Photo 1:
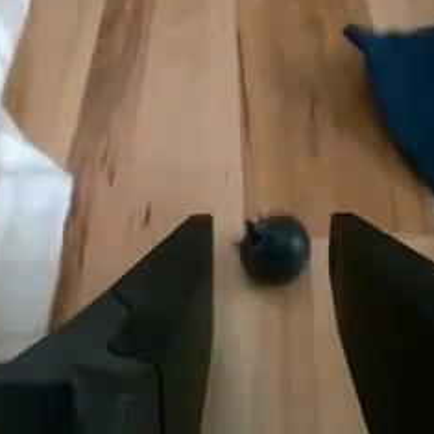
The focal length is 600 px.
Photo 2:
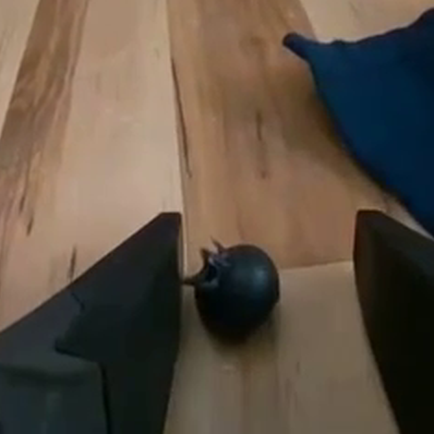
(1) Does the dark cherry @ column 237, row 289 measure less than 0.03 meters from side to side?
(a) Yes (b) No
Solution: (a) Yes
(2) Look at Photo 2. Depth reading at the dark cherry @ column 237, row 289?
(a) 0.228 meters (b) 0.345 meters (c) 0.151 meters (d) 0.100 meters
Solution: (d) 0.100 meters
